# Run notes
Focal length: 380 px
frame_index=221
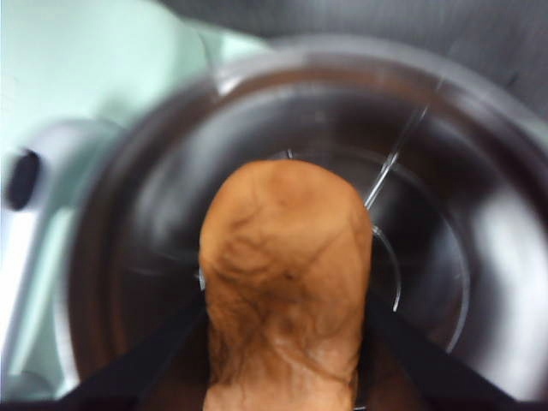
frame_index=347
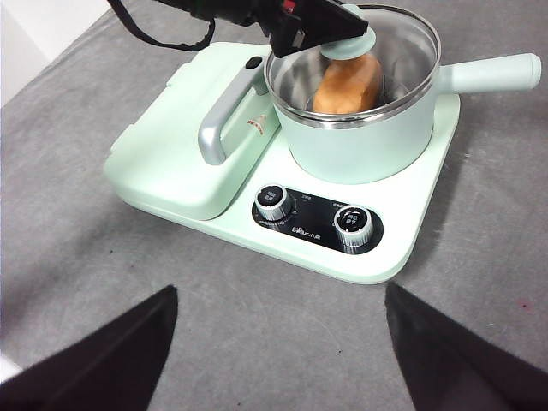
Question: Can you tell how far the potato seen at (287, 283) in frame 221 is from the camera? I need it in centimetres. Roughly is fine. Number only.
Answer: 9

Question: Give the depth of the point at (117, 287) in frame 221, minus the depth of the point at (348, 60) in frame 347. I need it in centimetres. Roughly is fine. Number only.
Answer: -22

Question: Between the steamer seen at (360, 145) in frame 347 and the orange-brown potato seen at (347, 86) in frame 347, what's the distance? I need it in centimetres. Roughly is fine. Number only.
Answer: 6

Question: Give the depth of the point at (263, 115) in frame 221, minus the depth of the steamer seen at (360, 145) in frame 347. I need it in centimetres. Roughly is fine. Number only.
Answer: -21

